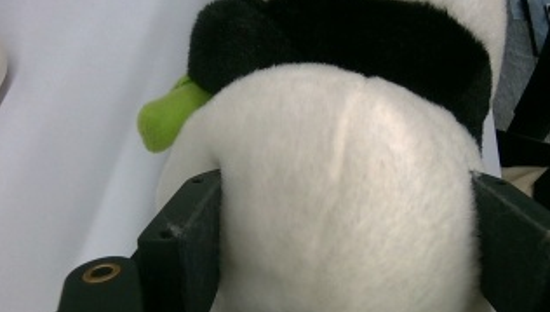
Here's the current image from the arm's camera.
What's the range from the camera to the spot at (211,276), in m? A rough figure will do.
0.08 m

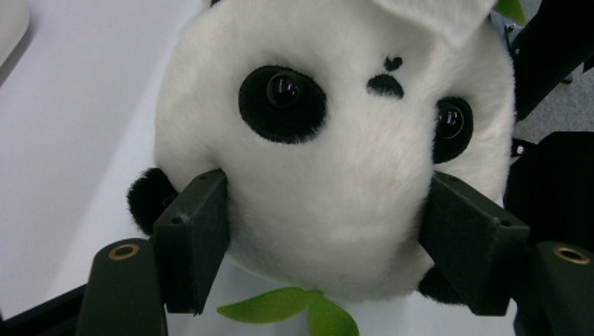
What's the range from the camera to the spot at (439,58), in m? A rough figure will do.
0.07 m

